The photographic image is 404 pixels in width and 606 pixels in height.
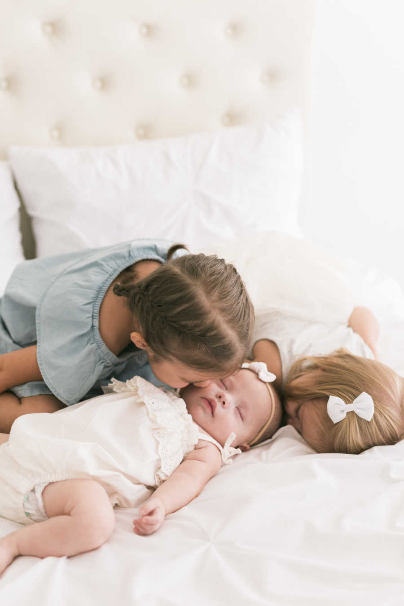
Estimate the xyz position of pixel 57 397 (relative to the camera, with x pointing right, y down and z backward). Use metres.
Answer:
(-0.32, 0.21, -1.16)

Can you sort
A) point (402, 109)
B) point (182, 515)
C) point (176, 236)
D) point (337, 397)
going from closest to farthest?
point (182, 515) < point (337, 397) < point (176, 236) < point (402, 109)

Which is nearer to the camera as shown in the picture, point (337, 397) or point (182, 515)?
point (182, 515)

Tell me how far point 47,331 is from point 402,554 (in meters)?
0.78

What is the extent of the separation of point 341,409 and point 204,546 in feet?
1.41

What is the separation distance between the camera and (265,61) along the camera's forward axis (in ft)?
6.10

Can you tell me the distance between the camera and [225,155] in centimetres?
173

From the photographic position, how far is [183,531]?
0.84 metres

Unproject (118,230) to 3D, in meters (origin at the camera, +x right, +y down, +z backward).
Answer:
(-0.26, -0.22, -1.60)

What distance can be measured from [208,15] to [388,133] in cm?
89

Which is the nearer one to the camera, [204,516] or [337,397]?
[204,516]

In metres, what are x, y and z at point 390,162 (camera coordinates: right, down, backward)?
(0.79, -0.59, -2.21)

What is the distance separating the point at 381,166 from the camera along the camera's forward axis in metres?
2.21

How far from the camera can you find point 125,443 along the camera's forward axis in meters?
0.96

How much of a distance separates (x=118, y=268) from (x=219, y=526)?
0.59m

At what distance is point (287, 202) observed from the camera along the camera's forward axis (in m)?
1.78

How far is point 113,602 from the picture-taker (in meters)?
0.68

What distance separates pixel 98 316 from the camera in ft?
3.63

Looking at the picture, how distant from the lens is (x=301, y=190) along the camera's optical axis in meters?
2.23

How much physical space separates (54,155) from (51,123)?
17cm

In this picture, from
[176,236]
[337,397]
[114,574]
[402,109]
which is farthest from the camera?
[402,109]

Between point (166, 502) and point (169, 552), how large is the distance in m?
0.13

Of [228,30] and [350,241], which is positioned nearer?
[228,30]
